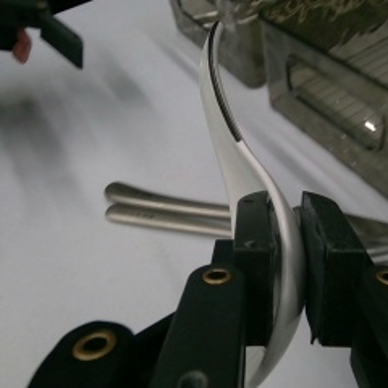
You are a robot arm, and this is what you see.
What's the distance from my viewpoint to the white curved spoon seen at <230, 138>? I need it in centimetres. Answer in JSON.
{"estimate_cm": 11.4}
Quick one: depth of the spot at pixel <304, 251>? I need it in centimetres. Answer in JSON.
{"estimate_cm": 8.6}
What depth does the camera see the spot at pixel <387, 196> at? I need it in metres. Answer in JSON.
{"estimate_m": 0.202}
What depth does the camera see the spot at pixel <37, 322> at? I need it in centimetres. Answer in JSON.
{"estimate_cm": 22.0}
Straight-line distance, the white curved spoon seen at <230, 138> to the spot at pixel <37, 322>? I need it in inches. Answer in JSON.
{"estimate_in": 6.8}
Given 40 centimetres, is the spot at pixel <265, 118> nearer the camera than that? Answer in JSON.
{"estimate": true}
